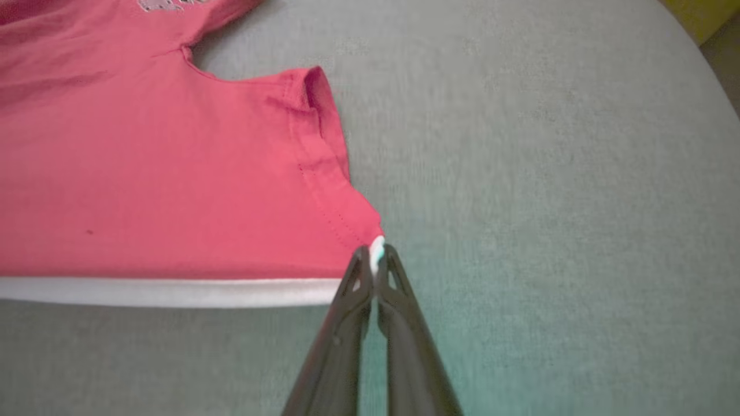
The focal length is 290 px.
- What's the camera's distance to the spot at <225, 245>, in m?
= 0.158
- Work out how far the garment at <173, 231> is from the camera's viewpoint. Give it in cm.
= 16.1
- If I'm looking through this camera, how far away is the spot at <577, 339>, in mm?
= 148
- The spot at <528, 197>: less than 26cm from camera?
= yes
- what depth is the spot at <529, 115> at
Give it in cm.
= 19.8
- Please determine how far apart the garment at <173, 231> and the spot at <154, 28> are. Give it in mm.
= 186
